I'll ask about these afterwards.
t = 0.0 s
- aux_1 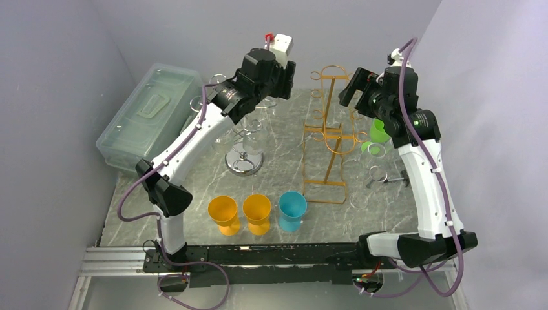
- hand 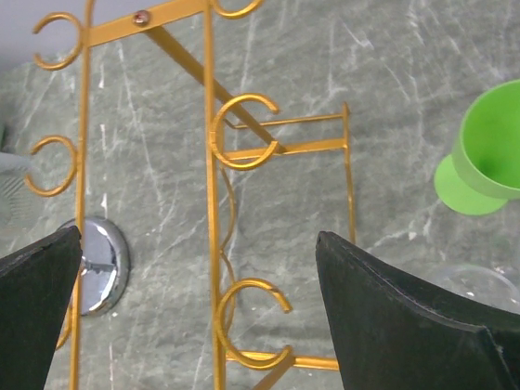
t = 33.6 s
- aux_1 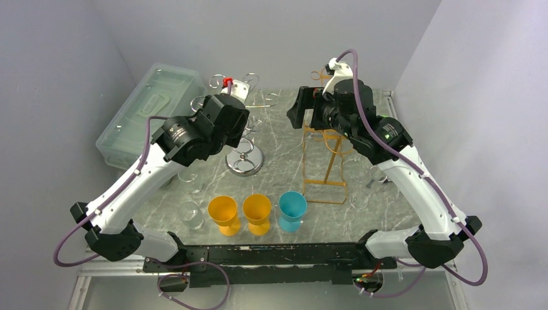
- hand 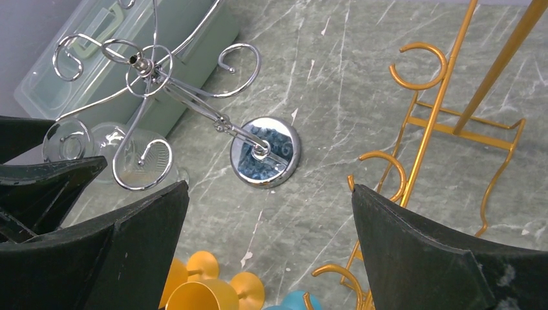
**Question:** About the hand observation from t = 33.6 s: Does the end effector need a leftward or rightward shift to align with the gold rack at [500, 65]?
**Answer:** That's right.

